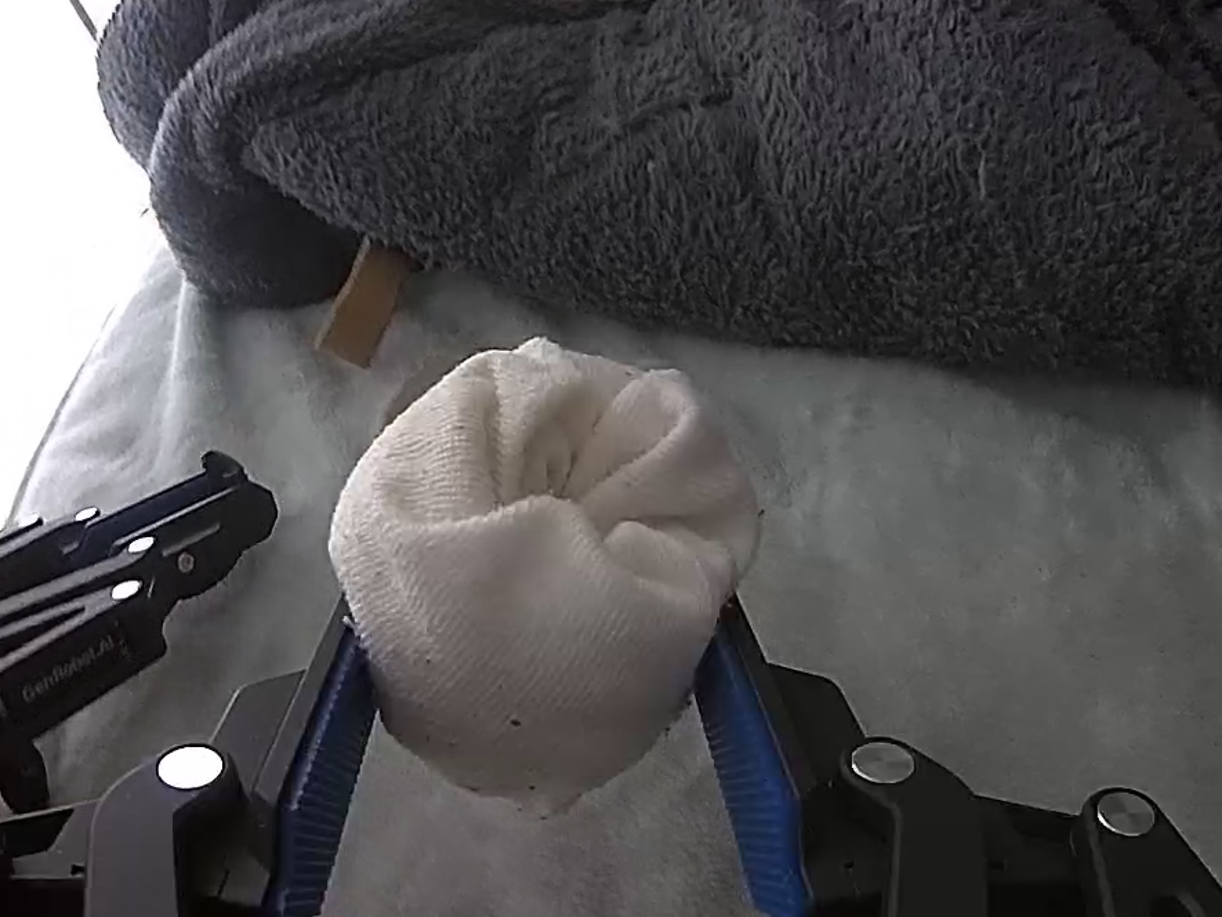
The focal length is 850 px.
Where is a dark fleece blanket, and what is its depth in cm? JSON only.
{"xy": [1161, 28], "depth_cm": 17.5}
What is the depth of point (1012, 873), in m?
0.062
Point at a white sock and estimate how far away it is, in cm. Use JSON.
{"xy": [548, 533], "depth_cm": 10.6}
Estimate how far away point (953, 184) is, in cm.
18.3
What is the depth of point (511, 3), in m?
0.278
